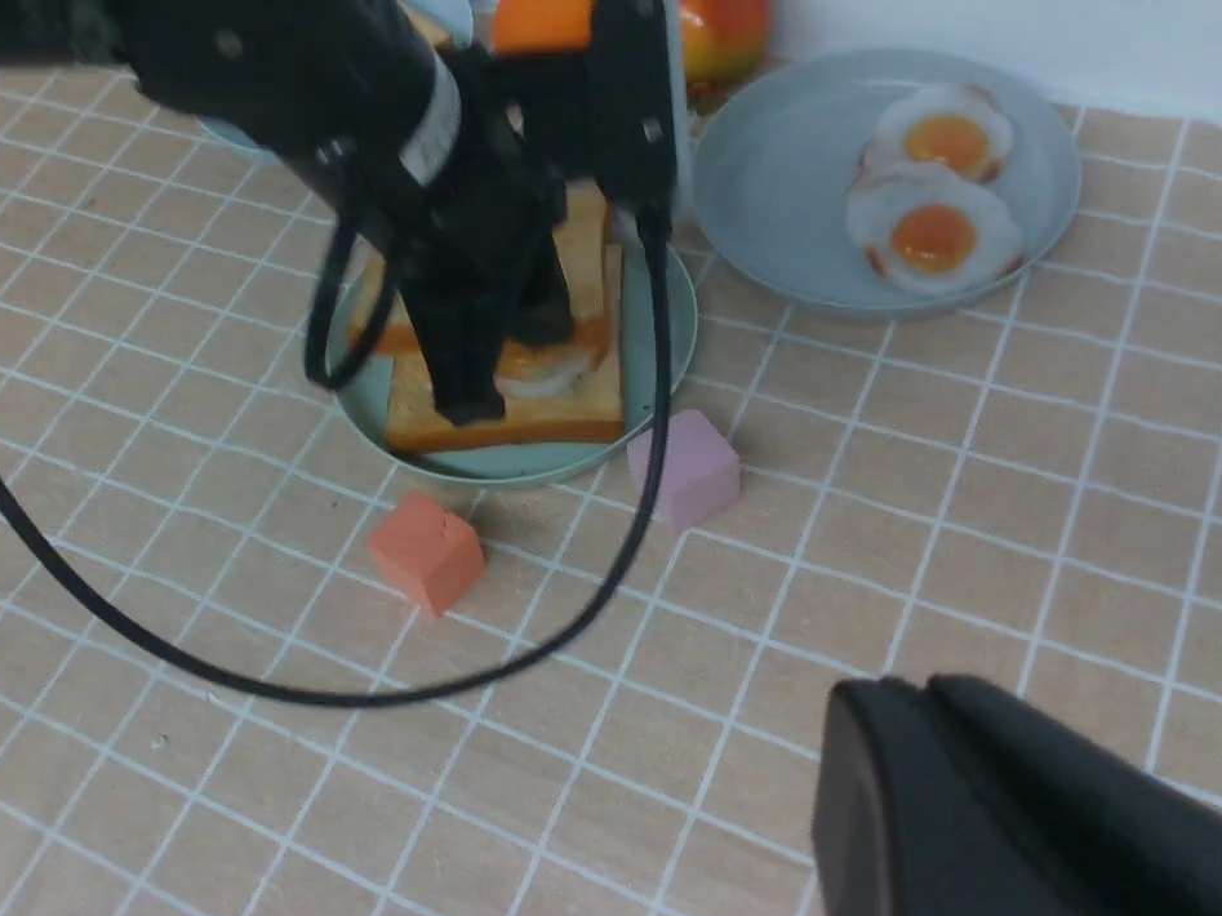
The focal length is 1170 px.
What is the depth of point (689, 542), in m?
0.525
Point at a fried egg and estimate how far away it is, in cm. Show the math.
Pixel: (937, 236)
Edge pixels: (861, 250), (1004, 202)
Size in pixels = sqrt((1004 - 861)**2 + (250 - 202)**2) = 151 px
Actual size ~ 7.1 cm
Distance from the camera = focal length * actual size / size in pixels = 1170 * 7.1 / 151 = 55.0 cm
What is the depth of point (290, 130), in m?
0.345
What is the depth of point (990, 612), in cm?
48.0
